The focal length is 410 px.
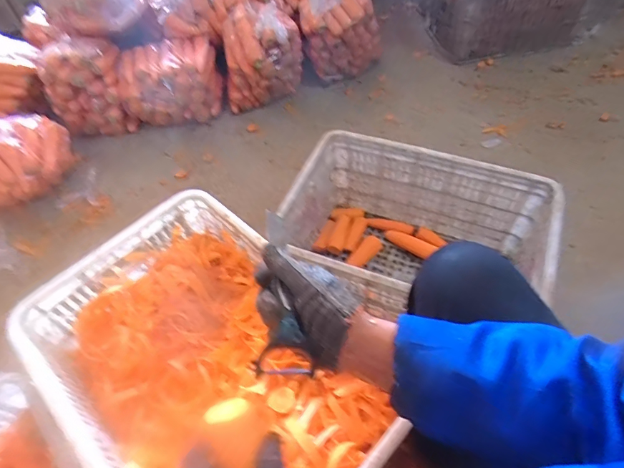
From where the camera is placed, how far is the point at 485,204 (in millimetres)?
972

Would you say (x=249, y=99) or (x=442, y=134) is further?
(x=249, y=99)

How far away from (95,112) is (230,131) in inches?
19.03

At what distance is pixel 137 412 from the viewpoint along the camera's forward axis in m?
0.684

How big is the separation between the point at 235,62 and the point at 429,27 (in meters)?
1.264

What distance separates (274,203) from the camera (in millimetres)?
1234

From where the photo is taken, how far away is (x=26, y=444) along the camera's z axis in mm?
719

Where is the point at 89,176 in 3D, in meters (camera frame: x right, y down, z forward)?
(-0.763, -0.197, 1.411)

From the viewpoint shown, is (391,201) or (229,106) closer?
(391,201)

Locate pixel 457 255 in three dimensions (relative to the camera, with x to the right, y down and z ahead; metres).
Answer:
(0.176, 0.026, 0.500)

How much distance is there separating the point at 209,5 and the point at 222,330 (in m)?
1.218

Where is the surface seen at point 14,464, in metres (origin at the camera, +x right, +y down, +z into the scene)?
(-0.515, 0.399, 0.714)

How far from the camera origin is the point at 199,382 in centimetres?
72.4

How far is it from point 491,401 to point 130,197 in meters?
1.358

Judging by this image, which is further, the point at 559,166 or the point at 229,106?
the point at 229,106

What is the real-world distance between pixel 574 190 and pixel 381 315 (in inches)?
31.75

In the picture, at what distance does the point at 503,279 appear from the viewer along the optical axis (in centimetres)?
48.8

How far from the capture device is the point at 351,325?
39.2cm

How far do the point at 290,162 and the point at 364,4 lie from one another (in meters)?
0.673

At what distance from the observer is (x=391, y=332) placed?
39.7 centimetres

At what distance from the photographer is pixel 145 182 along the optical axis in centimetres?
146.8

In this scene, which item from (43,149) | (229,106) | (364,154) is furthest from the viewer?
(229,106)

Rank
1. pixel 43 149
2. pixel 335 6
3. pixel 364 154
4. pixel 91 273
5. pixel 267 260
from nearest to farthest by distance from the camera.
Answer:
pixel 267 260 < pixel 91 273 < pixel 364 154 < pixel 43 149 < pixel 335 6
